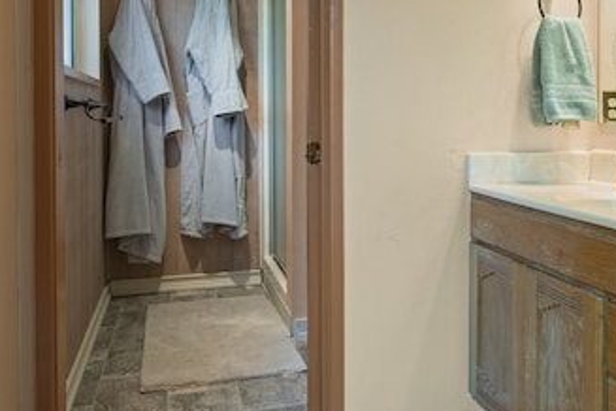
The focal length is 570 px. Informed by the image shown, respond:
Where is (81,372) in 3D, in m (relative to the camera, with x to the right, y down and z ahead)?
(-0.91, 0.66, 2.53)

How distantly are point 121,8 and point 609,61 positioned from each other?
2.53m

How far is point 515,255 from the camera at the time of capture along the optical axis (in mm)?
1686

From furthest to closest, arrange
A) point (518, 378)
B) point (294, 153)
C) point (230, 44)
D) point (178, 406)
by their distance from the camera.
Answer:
1. point (230, 44)
2. point (294, 153)
3. point (178, 406)
4. point (518, 378)

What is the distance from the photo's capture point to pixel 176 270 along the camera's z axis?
361 cm

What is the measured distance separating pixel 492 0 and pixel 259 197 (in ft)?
6.93

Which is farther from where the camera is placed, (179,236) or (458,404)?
(179,236)

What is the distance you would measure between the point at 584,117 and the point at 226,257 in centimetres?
240

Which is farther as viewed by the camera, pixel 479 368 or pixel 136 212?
pixel 136 212

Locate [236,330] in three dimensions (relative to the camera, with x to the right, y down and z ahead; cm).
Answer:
(-34, 60, 297)

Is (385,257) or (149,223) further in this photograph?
(149,223)

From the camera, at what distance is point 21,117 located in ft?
5.19

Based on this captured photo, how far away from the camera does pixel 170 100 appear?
3.30m

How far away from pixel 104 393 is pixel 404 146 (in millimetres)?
1518

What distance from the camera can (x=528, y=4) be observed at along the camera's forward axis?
1.86m

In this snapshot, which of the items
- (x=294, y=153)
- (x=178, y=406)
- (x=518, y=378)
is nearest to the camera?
(x=518, y=378)

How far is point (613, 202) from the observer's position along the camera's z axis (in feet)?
5.10

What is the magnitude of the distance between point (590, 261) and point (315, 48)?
102 cm

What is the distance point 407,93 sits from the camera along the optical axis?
1.82 meters

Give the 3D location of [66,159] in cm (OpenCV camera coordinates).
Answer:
(-89, -18, 220)

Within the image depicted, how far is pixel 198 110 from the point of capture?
343 centimetres

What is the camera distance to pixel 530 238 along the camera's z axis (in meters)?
1.61

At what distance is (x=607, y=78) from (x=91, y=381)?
232 cm
